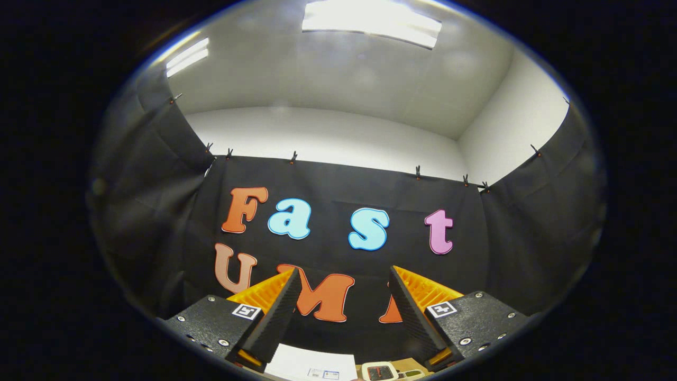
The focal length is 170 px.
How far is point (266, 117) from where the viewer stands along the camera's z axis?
2.248m

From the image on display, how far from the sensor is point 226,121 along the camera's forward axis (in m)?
2.094

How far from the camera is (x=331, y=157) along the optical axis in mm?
2028

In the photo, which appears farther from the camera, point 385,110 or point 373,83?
point 385,110

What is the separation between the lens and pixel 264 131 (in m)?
2.098

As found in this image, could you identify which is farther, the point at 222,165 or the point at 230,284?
the point at 222,165

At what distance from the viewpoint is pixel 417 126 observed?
7.804 feet

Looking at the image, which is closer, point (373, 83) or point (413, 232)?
point (413, 232)

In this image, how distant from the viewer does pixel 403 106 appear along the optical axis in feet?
6.702

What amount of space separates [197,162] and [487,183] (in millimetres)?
2044

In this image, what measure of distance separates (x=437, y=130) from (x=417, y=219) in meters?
2.362

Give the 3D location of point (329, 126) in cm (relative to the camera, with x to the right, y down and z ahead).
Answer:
(-20.4, -116.8, 230.2)

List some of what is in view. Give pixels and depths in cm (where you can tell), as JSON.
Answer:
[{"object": "clips", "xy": [418, 172], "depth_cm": 96.7}, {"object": "tan wooden tabletop", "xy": [410, 364]}]

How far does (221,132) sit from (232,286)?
8.197 feet

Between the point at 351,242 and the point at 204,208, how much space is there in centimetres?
91.4

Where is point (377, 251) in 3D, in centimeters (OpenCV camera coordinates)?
(14.9, 26.8, 70.5)

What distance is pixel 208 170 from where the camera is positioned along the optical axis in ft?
3.244

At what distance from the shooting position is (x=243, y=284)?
0.622 metres
